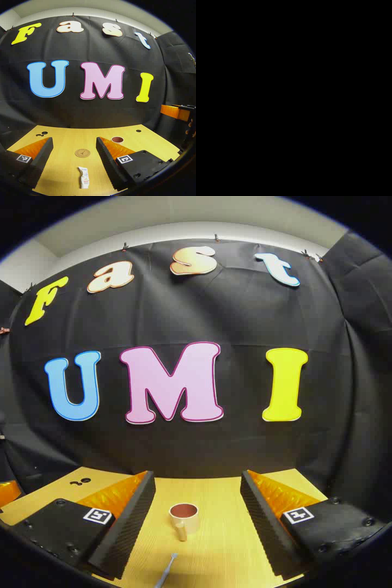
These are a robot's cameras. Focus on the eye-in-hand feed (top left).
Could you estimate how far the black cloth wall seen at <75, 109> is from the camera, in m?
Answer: 0.647m
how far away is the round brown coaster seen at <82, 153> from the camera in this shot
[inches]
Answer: 15.6in
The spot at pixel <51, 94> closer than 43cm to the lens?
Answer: Nope
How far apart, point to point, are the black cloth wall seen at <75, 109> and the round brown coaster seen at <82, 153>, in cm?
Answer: 37.2cm
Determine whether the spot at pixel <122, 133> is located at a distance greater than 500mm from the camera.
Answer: Yep
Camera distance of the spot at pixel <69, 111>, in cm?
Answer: 63.8cm
